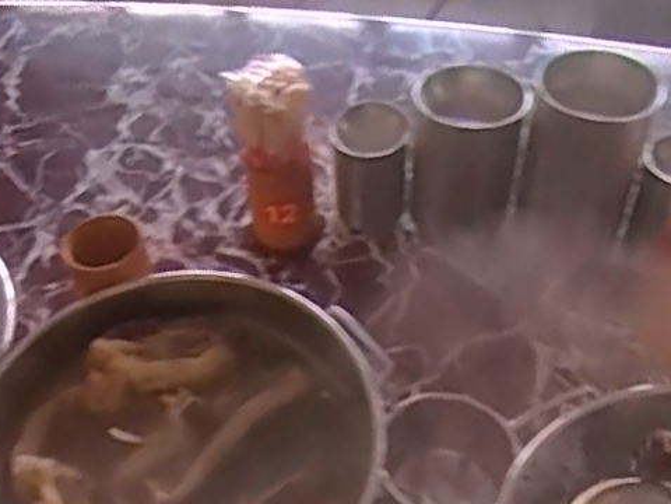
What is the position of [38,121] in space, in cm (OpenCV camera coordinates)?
(-43.6, -19.2, 115.6)

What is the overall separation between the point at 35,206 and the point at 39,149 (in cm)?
11.5

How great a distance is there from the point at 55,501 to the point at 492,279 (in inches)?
21.06

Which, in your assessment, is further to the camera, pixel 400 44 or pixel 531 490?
pixel 400 44

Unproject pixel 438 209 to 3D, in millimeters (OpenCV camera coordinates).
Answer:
(119, -50, 942)

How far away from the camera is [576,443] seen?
25.85 inches

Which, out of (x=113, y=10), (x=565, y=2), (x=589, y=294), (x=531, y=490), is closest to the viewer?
(x=531, y=490)

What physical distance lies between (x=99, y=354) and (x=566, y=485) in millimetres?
423

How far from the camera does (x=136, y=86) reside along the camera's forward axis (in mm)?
1193

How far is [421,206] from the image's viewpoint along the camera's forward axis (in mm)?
948

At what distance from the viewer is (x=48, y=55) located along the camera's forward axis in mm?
1247

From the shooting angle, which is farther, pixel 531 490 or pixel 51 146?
pixel 51 146

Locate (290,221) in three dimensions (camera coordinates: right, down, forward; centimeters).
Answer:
(-5.3, -3.5, 93.4)

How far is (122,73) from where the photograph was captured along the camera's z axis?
3.950 ft

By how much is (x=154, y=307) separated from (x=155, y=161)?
1.217ft

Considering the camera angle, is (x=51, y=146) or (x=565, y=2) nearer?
(x=51, y=146)

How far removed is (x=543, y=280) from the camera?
918 millimetres

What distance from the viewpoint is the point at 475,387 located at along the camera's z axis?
835 millimetres

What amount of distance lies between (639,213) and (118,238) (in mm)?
545

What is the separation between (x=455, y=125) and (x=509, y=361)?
0.830 feet

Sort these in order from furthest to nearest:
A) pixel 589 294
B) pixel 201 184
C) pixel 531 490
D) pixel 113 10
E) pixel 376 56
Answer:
pixel 113 10, pixel 376 56, pixel 201 184, pixel 589 294, pixel 531 490

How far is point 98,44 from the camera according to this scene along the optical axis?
127.1 centimetres

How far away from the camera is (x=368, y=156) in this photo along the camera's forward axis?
89.9 cm
